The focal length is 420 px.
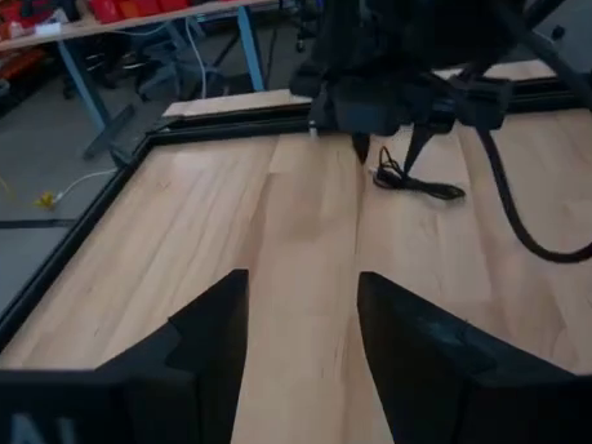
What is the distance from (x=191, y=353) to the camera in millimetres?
63

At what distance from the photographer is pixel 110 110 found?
3.451m

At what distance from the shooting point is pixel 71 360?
0.428m

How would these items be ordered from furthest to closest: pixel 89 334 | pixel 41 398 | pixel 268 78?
pixel 268 78
pixel 89 334
pixel 41 398

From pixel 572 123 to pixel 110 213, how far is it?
0.687 m

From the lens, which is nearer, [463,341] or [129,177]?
[463,341]

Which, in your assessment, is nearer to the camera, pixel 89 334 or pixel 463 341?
pixel 463 341

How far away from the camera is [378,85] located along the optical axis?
303mm

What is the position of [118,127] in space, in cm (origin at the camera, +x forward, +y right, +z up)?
(314.7, -137.8, 73.3)

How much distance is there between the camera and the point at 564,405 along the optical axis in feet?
0.147

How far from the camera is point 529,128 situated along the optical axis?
61.4 centimetres

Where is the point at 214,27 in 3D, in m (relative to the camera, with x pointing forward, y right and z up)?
(4.330, -0.858, 2.039)

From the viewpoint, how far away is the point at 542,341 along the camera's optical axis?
1.197ft

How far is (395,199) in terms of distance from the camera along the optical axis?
54.4cm

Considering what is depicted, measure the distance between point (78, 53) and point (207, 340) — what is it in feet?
10.957

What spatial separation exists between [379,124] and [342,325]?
20.2 cm

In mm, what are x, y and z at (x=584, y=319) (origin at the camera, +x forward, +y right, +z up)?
(374, 251, -85)

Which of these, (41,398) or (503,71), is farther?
(503,71)

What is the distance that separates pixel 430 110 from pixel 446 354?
0.288 meters

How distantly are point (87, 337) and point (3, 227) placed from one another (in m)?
2.347

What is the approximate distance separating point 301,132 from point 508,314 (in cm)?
44.9

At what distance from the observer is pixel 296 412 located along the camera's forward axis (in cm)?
35.0

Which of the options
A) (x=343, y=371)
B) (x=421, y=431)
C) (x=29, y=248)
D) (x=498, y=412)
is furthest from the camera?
(x=29, y=248)
